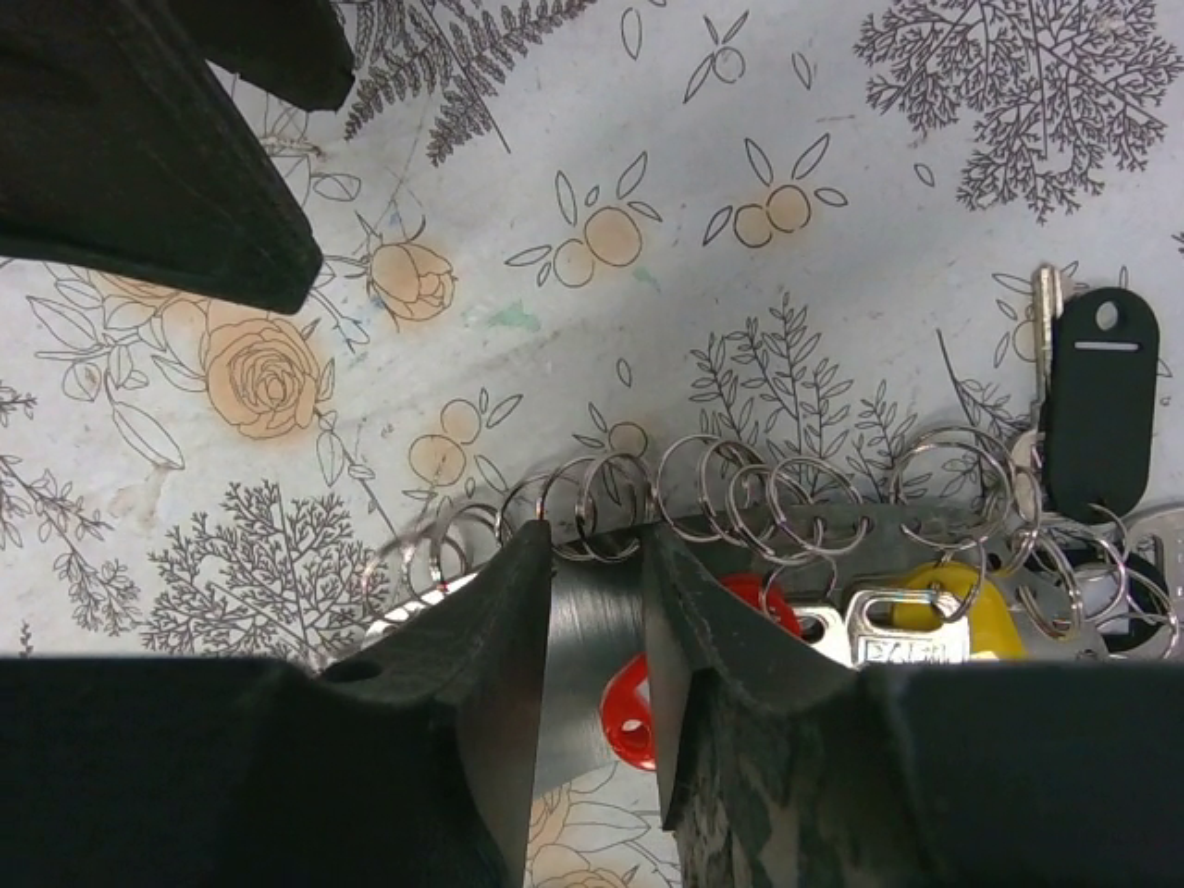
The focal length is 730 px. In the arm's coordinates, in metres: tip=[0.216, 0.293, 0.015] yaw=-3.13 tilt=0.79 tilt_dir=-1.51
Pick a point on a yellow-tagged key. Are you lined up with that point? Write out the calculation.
Yellow-tagged key: at (992, 628)
Going straight down, the gripper lands at: (597, 533)
Error right in the picture ≈ 0.080 m
Error up in the picture ≈ -0.016 m
Picture right, in the arm's axes = (cos(yaw), sin(yaw)) = (cos(-3.13), sin(-3.13)) = (-1.000, -0.012)
Picture up, in the arm's axes = (-sin(yaw), cos(yaw)) = (0.012, -1.000)
Move = error right × picture right + error up × picture up = 0.080 × (-1.000, -0.012) + (-0.016) × (0.012, -1.000) = (-0.080, 0.015) m
New position = tip + move = (0.216, 0.293) + (-0.080, 0.015) = (0.136, 0.308) m
Length of the move = √((-0.080)² + 0.015²) = 0.081 m
Lined up (within 0.02 m)? 0.081 ≥ 0.02, so no
